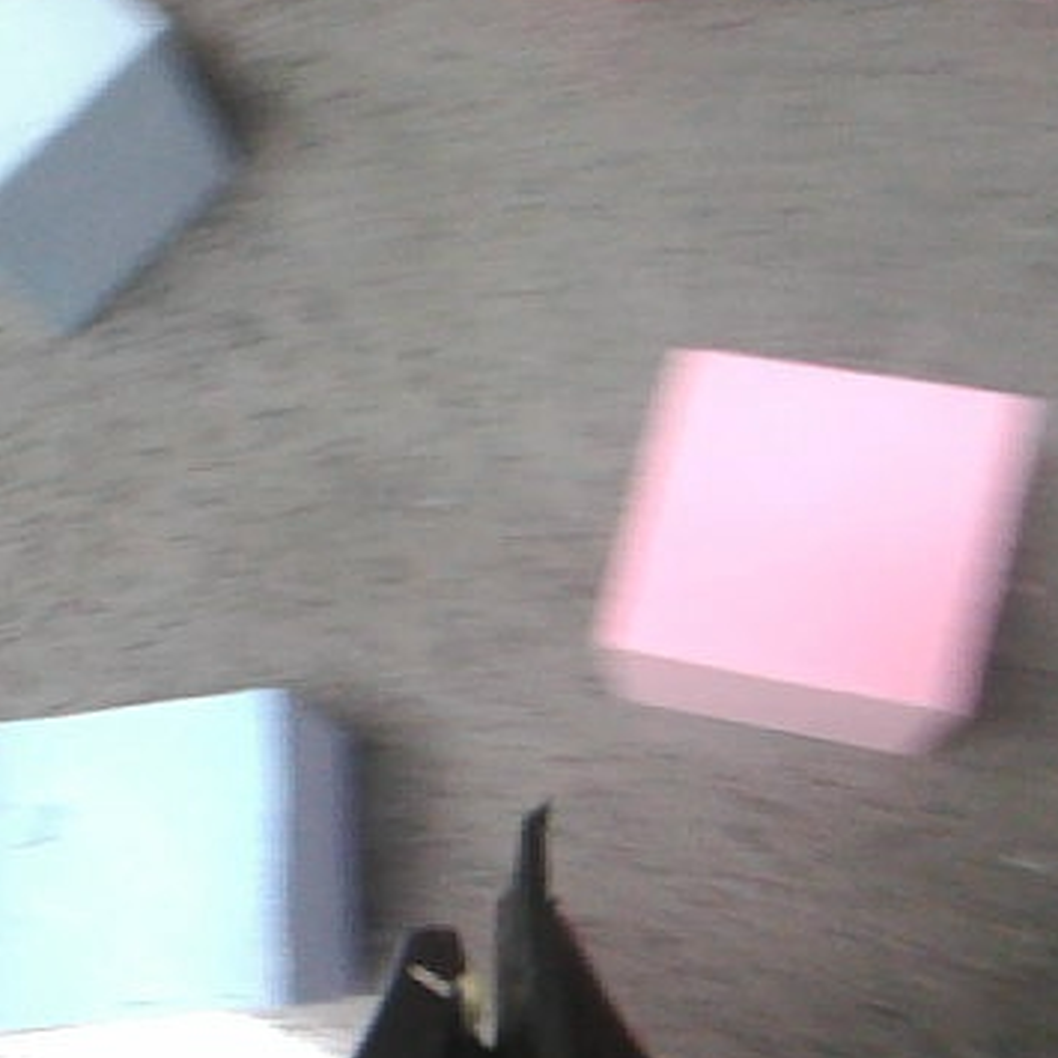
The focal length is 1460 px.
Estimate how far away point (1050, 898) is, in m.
0.30
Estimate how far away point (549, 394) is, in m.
0.34
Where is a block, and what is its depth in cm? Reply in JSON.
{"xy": [809, 567], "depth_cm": 26.6}
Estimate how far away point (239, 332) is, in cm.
36.0
